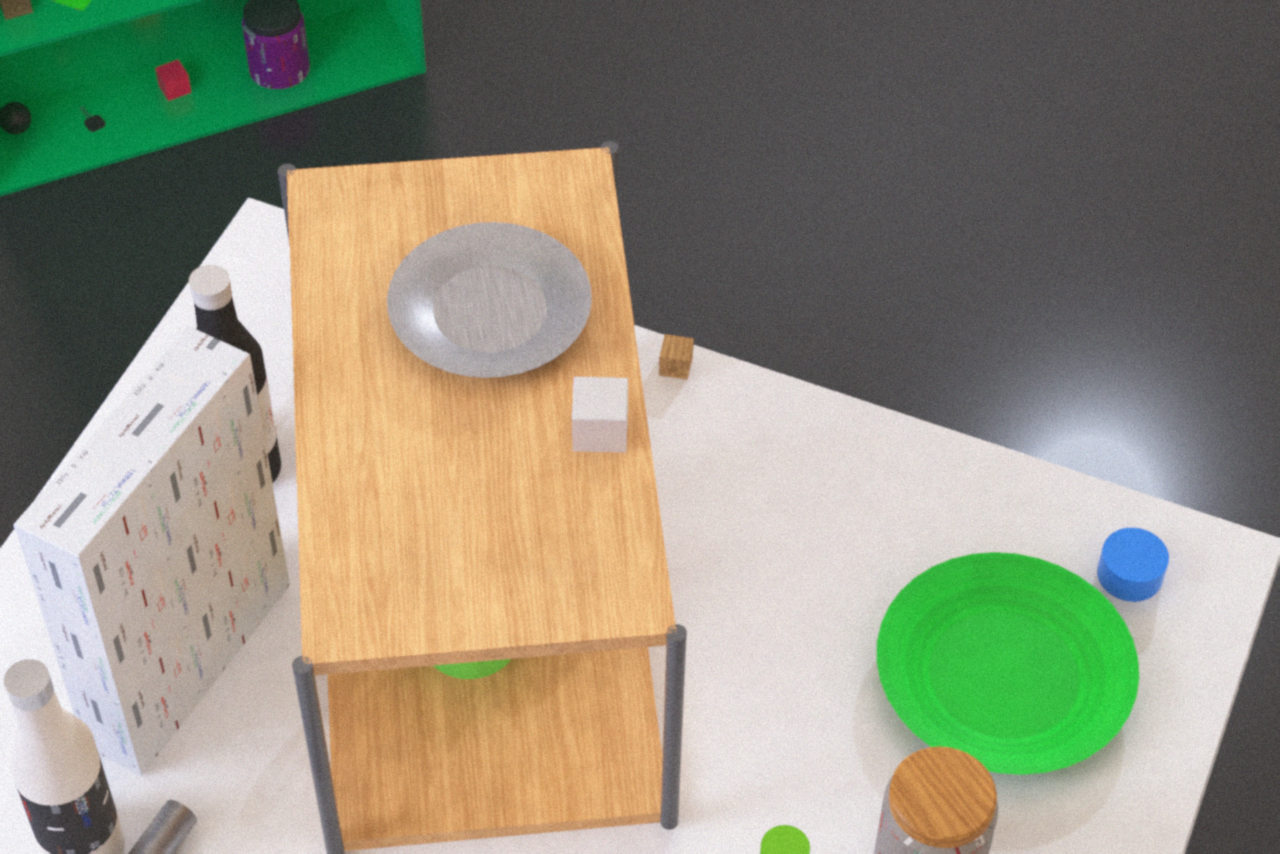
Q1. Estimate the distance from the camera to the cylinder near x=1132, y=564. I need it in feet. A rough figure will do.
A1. 7 ft

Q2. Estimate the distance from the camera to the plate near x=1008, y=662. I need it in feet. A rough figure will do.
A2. 6 ft

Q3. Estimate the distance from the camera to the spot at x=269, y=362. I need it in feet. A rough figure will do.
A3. 7 ft

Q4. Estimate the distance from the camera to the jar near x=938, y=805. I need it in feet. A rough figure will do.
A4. 6 ft

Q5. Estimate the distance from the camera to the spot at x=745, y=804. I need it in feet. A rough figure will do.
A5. 6 ft

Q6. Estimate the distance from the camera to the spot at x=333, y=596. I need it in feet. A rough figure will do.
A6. 6 ft

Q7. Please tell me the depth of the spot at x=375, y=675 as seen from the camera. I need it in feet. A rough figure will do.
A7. 6 ft

